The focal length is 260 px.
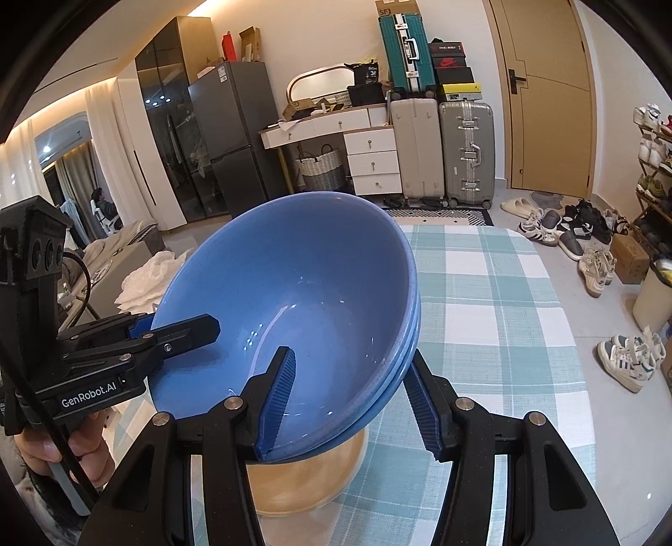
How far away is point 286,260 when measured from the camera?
213 millimetres

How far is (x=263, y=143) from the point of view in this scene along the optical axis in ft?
6.968

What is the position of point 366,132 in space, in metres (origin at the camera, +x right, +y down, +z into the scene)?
(0.146, -1.264, 1.766)

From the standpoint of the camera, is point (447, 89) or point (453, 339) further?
point (447, 89)

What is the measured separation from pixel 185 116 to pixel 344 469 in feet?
11.194

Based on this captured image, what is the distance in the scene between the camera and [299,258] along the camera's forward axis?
0.693 feet

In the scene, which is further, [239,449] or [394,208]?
[394,208]

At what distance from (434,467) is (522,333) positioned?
248 millimetres

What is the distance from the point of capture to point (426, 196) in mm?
2006

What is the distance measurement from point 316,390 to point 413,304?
9.6cm

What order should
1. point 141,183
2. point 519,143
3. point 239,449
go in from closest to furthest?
point 239,449 → point 519,143 → point 141,183

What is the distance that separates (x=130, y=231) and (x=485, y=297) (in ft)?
7.829

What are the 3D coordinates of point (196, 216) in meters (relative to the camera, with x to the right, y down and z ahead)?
(-2.046, -1.007, 2.956)

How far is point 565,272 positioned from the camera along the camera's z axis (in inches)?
43.88

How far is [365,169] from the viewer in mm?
2004

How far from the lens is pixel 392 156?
1861 mm

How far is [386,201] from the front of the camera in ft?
7.030

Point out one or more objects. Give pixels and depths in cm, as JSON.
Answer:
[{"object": "beige bowl", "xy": [303, 479], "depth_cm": 23.5}, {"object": "blue bowl", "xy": [294, 286], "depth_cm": 21.5}]
